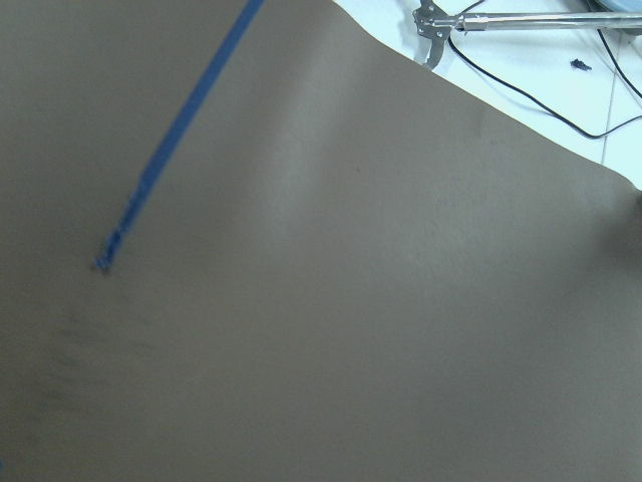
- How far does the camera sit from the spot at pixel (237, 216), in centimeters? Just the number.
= 30.2
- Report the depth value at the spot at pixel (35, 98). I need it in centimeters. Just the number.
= 28.8
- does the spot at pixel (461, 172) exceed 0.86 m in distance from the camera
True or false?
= False
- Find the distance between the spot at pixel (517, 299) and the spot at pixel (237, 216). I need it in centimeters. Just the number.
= 21.2
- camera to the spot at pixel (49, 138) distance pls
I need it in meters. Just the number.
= 0.284
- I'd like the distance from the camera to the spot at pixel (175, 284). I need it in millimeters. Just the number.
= 279
